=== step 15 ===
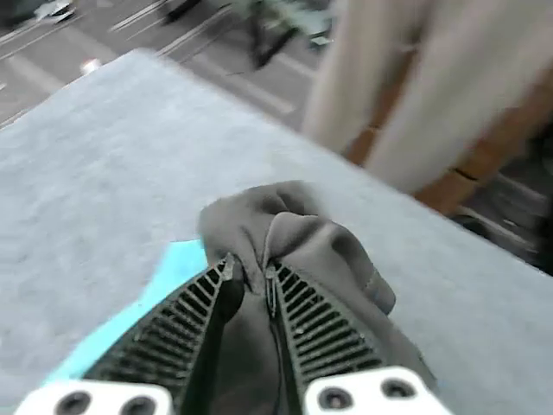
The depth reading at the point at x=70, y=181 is 394 millimetres.
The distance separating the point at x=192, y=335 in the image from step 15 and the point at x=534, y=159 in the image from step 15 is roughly 1582 millimetres.
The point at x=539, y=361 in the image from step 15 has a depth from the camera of 317 millimetres.
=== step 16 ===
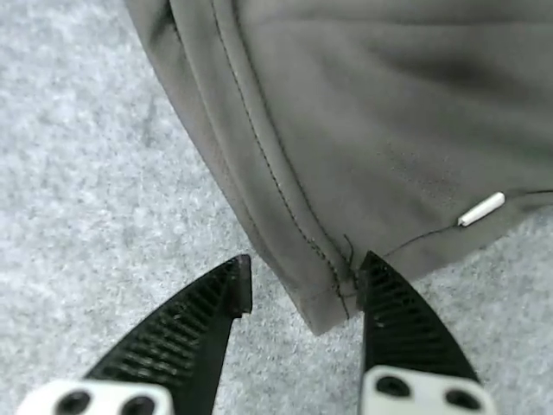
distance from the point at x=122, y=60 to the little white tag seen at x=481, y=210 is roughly 138 millimetres
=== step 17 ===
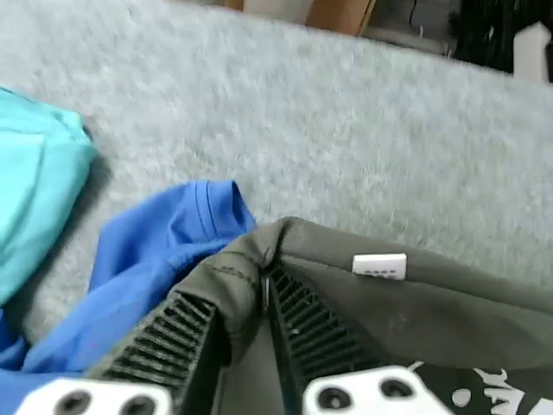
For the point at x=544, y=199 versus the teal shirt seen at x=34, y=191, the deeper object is the point at x=544, y=199.
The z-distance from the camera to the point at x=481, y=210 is 246 millimetres.
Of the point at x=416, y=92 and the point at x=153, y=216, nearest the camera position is the point at x=153, y=216.
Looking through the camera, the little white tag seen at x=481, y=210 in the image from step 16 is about 145 millimetres away.
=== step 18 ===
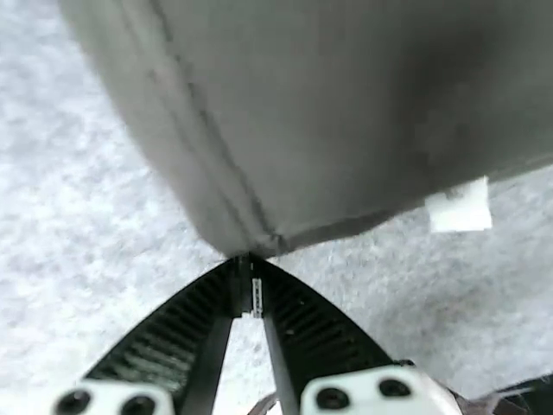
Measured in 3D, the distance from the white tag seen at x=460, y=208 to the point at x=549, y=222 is 43 millimetres.
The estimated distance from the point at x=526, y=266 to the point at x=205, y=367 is 148 millimetres.
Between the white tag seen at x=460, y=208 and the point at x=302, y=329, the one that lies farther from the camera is the white tag seen at x=460, y=208.
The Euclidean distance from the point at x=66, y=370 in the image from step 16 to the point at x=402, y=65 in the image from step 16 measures 165 millimetres.
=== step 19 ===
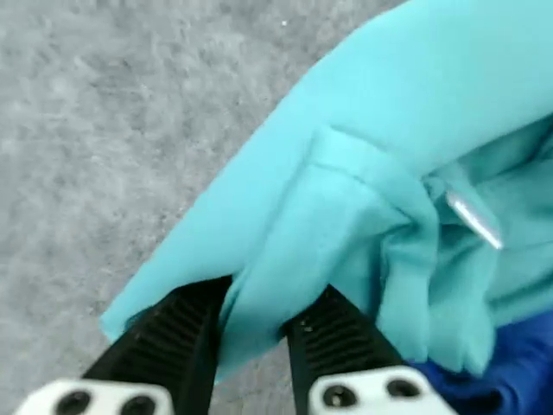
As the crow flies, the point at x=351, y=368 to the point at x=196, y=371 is 33 millimetres.
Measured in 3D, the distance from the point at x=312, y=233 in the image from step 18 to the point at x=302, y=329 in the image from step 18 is 53 millimetres.
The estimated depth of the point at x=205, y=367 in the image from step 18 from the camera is 89 millimetres.
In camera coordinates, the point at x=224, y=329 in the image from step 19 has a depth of 110 millimetres.
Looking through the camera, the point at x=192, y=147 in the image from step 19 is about 144 millimetres away.
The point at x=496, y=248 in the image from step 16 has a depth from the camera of 152 millimetres.
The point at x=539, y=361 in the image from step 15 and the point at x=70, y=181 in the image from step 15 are 450 millimetres apart.
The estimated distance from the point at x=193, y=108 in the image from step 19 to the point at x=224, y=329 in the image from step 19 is 76 millimetres.
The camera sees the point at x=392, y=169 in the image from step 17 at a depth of 254 millimetres.
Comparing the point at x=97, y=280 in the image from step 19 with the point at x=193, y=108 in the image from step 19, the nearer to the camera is the point at x=193, y=108 in the image from step 19.
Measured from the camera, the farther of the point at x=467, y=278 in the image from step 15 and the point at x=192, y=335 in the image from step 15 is the point at x=467, y=278 in the image from step 15.
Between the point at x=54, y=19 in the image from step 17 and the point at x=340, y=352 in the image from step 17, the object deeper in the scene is the point at x=54, y=19 in the image from step 17.
